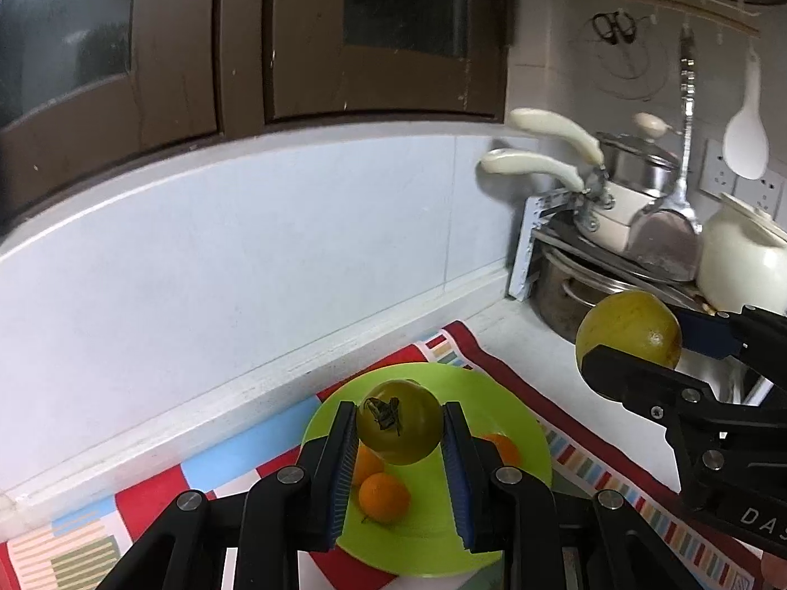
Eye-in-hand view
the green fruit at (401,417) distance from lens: 4.1 inches.
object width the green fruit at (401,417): 1.1 inches.
